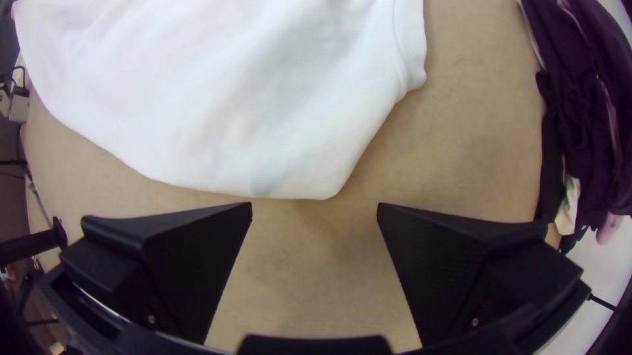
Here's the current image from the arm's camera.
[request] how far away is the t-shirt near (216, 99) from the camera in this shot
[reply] ~11.3cm
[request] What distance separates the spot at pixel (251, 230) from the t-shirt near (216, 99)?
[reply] ~8.6cm
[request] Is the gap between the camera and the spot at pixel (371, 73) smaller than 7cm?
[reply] no
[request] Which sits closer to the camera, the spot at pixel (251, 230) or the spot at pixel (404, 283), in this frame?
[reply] the spot at pixel (404, 283)
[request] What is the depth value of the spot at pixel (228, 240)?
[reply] ~8.3cm
